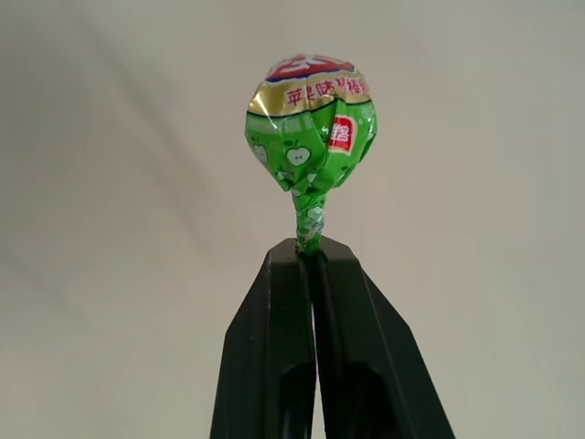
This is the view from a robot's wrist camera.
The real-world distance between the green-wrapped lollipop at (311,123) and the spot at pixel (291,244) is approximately 33 mm.
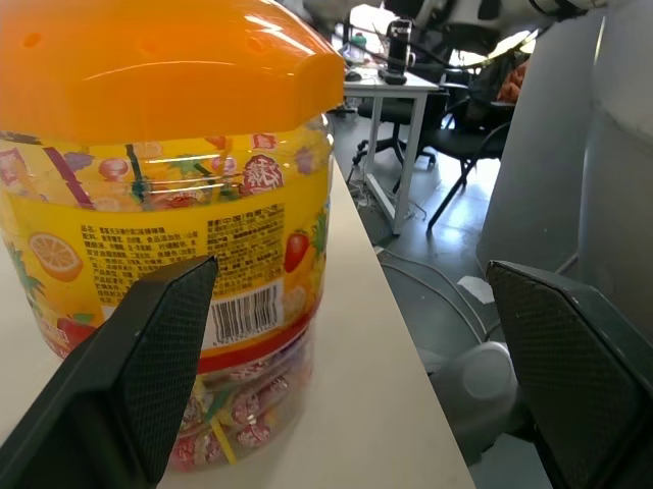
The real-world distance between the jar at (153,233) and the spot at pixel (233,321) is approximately 41 mm.
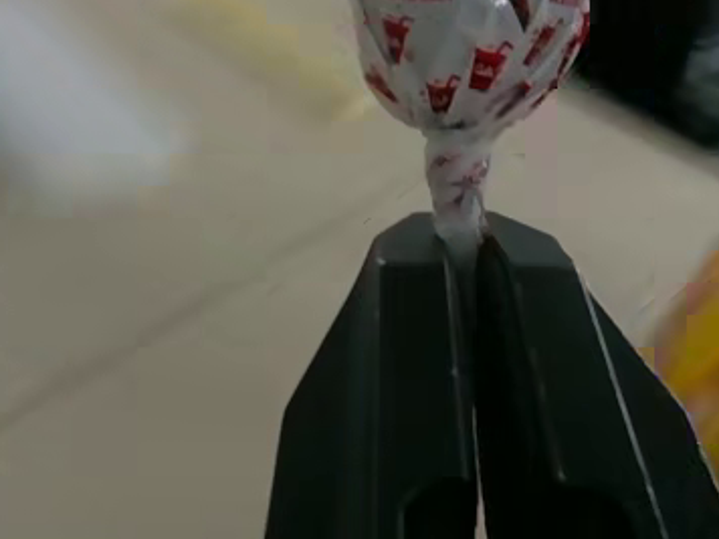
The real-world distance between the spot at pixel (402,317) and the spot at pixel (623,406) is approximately 20 mm.
